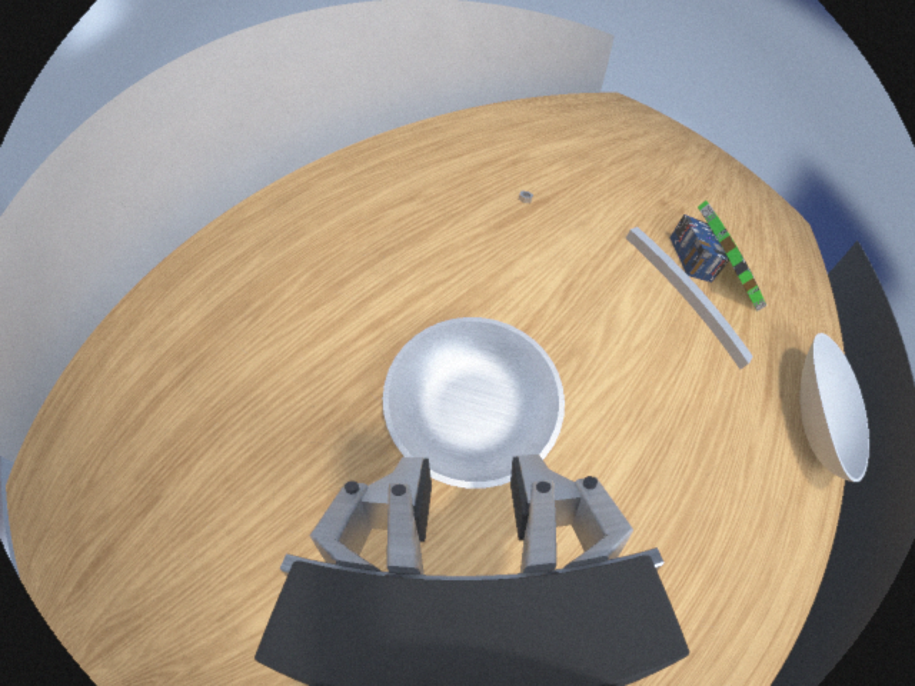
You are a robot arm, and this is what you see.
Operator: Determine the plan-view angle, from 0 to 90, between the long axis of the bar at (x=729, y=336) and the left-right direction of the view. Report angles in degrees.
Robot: 60
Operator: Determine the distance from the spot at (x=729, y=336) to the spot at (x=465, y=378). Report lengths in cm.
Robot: 23.4
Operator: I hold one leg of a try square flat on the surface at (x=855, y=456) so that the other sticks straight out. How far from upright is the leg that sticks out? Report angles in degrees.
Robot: 59
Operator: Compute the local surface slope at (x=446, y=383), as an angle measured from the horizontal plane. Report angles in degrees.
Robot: 1
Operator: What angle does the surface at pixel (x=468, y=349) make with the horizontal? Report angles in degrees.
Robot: 40
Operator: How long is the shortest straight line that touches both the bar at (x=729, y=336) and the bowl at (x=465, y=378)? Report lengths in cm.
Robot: 17.3
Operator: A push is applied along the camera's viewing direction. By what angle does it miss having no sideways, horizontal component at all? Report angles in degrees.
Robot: 30
